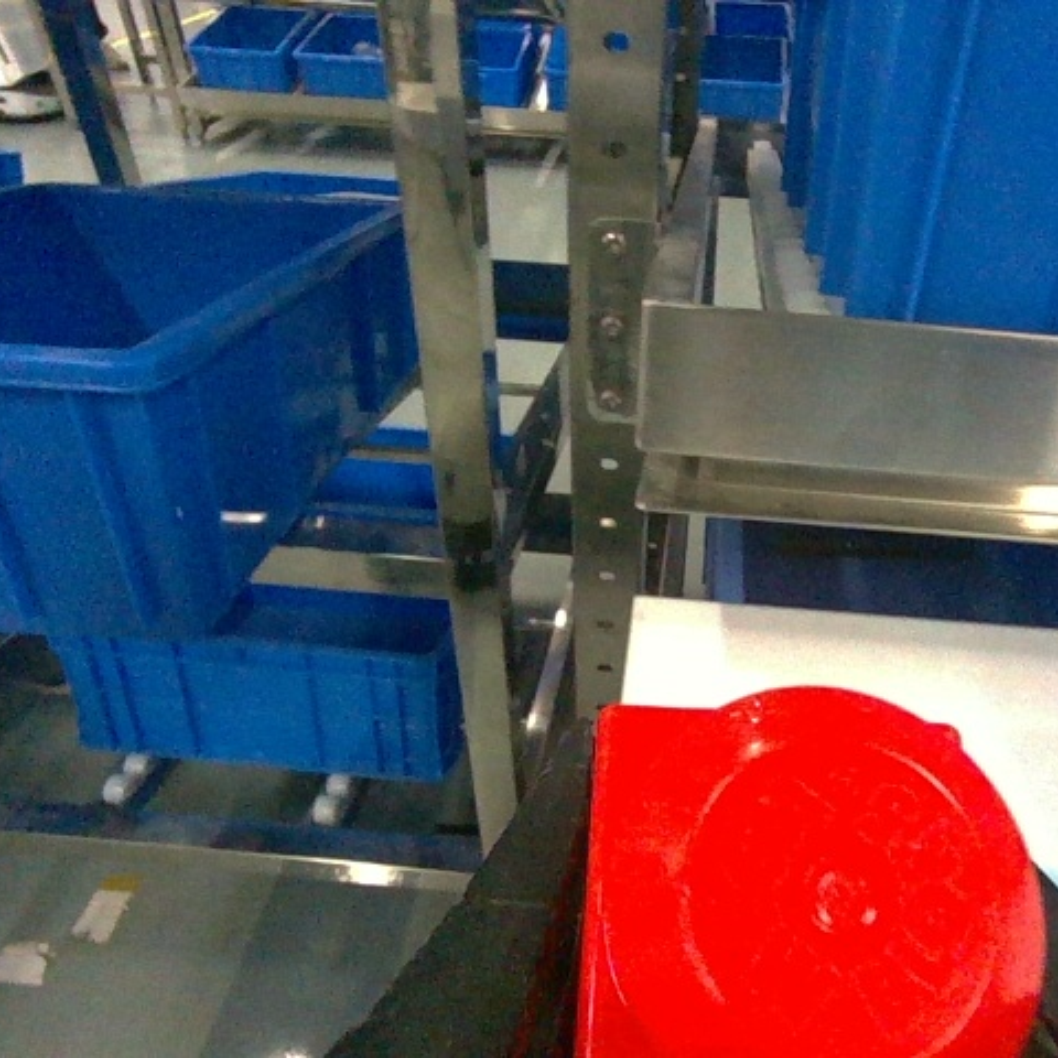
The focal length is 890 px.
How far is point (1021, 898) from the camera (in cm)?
6.2
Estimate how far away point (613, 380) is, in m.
0.548
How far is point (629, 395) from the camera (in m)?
0.554
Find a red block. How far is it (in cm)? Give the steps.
Position in the image: (807, 882)
Opposite edges: (587, 872), (1034, 872)
Size in the image = 1034 - 587 = 447 px
True size ≈ 3.2 cm
Distance from the camera = focal length * true size / size in the image = 890 * 3.2 / 447 = 6.4 cm
